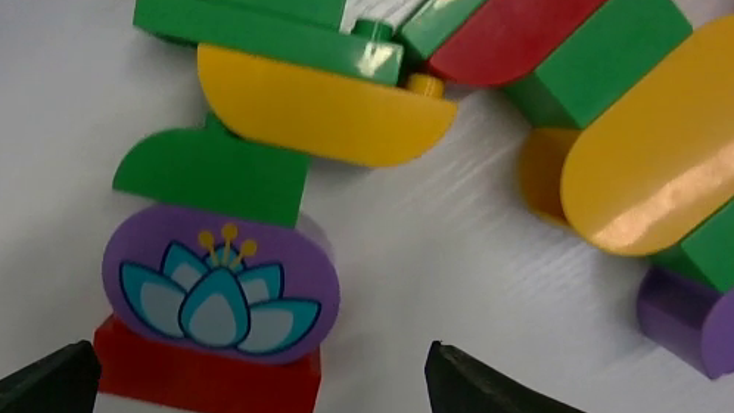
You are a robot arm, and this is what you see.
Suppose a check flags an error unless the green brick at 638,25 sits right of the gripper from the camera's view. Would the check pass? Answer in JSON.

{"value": "yes"}

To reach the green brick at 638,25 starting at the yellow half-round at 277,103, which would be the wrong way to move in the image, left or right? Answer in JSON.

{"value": "left"}

